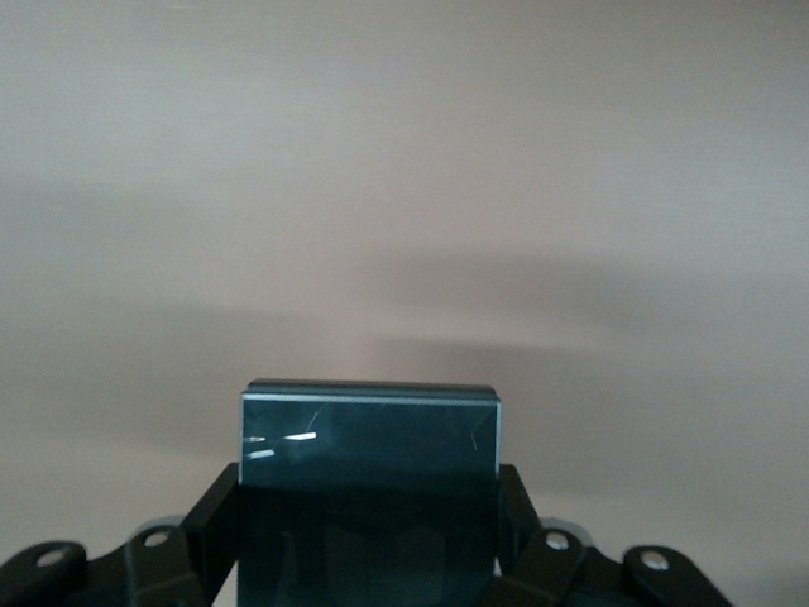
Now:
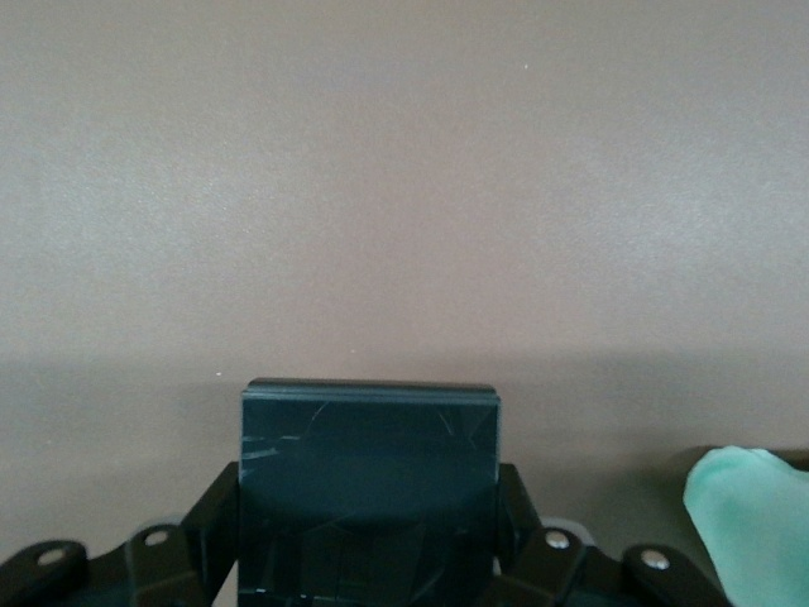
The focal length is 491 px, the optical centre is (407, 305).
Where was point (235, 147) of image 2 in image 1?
[662, 374]
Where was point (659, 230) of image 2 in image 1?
out of view
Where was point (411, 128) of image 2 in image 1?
[775, 376]
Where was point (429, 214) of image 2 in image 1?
[770, 429]
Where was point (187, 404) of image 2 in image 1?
[593, 517]
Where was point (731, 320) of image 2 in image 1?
out of view
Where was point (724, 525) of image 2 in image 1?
out of view
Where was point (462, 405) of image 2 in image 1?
moved
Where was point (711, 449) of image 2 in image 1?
out of view
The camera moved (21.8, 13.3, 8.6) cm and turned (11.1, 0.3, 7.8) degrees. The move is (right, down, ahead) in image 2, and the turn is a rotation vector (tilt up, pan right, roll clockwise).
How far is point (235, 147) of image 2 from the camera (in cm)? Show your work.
Same point in image 1: (662, 374)
Lens distortion: small
With the camera's turn undone = (662, 374) rotated by (-11.1, -0.3, -7.8) degrees = (683, 437)
Shift in x = 683 - 235 = 448 px
Pixels from centre = 683 - 407 = 276 px
Depth = (focal length * move right - pixels from centre * move ahead) / shift = (491 * 21.8 - 276 * 8.6) / 448 = (10703.8 - 2373.6) / 448 = 8330.2 / 448 = 18.6 cm
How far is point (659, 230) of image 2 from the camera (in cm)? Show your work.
Same point in image 1: out of view, so can't triangulate
Estimated depth ~ 18.9 cm
